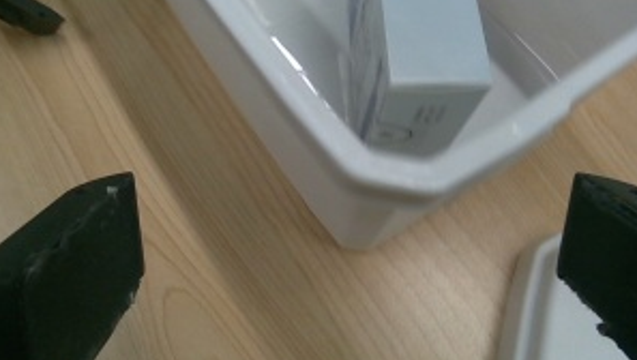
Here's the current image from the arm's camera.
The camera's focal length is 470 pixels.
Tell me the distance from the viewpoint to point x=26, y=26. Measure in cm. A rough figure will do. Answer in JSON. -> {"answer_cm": 26}
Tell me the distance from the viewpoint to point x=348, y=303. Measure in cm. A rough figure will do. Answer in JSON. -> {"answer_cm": 22}
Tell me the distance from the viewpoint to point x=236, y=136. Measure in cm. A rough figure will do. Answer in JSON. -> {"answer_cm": 25}
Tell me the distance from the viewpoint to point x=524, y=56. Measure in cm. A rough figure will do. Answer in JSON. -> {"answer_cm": 26}
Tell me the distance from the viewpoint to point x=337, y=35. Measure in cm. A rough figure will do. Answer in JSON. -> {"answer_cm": 27}
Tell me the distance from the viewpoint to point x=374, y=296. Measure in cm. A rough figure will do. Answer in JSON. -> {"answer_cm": 22}
